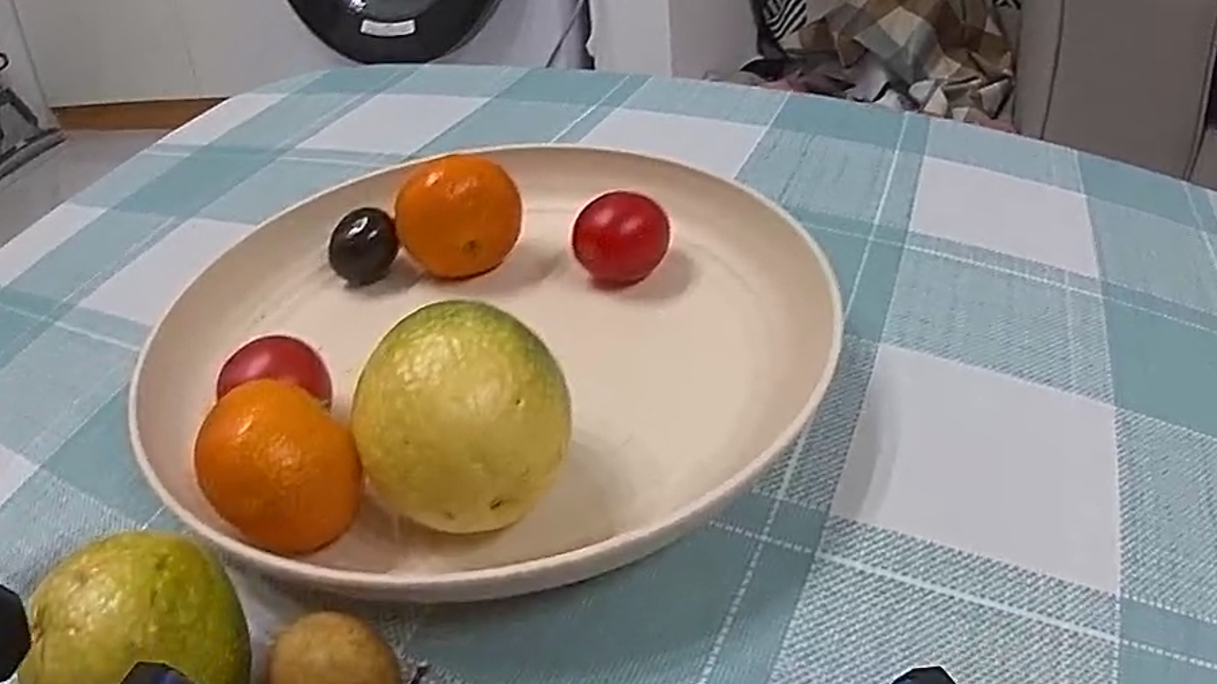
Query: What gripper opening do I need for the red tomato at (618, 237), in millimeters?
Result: It's about 30 millimeters across.
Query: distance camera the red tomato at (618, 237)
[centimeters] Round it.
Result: The depth is 24 centimeters.
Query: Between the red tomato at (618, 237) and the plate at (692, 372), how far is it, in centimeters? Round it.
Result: About 5 centimeters.
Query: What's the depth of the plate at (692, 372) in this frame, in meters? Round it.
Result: It's 0.23 meters away.
